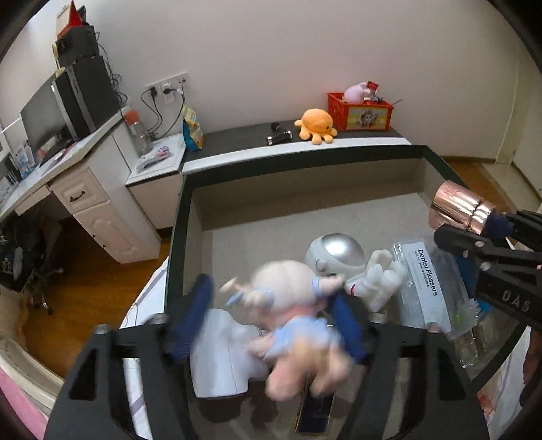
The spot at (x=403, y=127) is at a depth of 1159 mm.
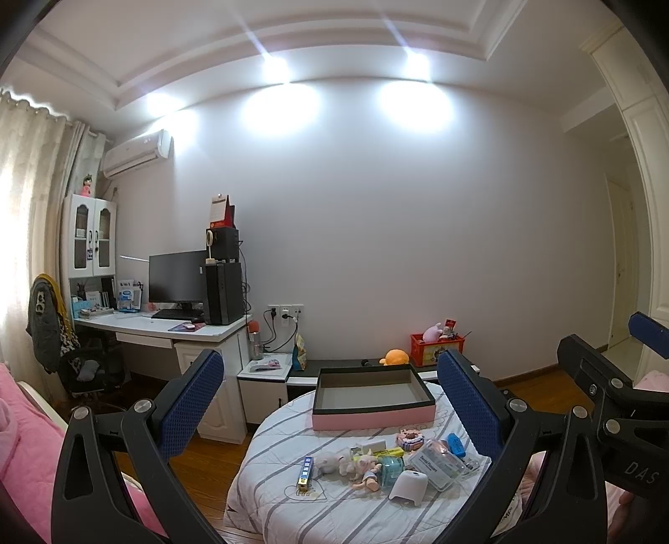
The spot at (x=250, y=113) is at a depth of 1679 mm.
